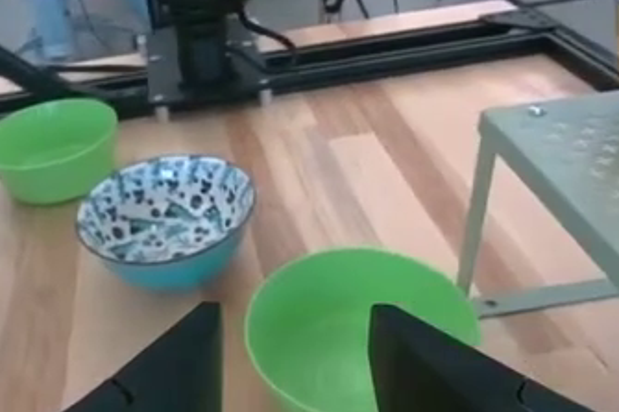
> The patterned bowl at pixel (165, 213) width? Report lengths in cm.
11.3
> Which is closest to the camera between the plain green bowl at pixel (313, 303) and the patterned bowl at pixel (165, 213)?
plain green bowl
